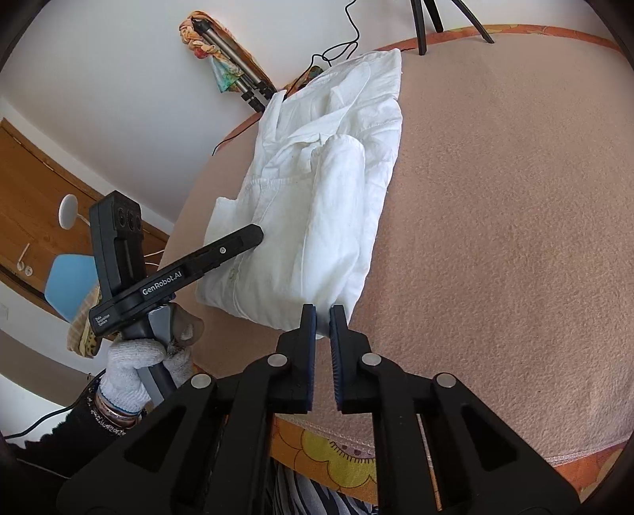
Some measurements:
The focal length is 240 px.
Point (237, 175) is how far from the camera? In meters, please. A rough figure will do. 0.43
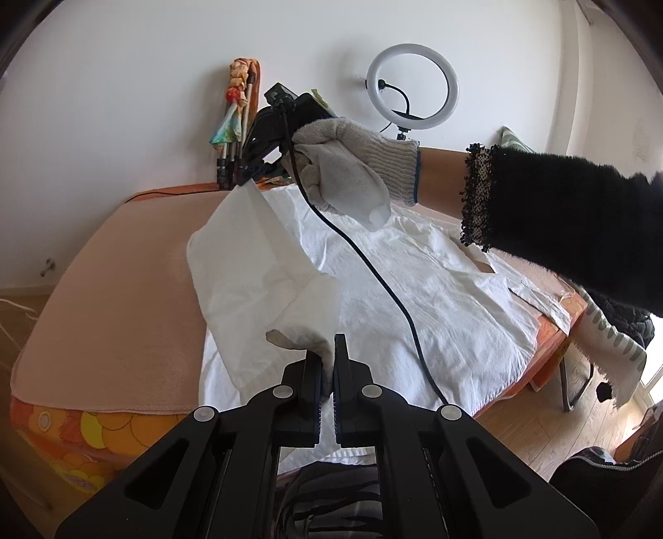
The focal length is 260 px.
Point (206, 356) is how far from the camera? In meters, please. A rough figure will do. 0.19
